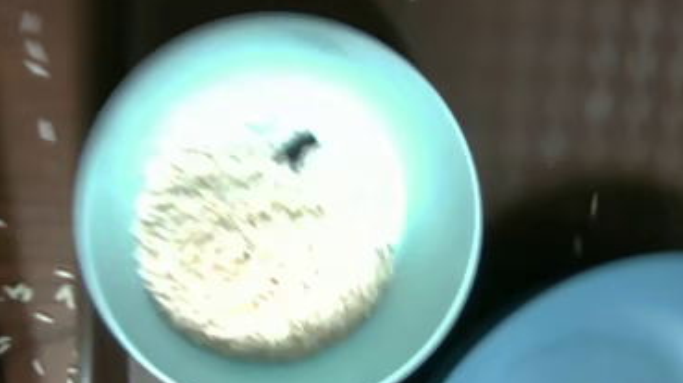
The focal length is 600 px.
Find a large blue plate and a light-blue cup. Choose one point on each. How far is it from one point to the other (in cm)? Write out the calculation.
Large blue plate: at (667, 361), depth: about 26.4 cm
Light-blue cup: at (260, 50), depth: about 18.0 cm
Difference in the image plane: about 19.8 cm
Depth difference = 26.4 - 18.0 = 8.4 cm
Straight-line distance = sqrt(difference in the image plane^2 + depth difference^2) = sqrt(19.8^2 + 8.4^2) = 21.5 cm
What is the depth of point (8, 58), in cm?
19.9
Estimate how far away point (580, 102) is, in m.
0.239
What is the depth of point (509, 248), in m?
0.245
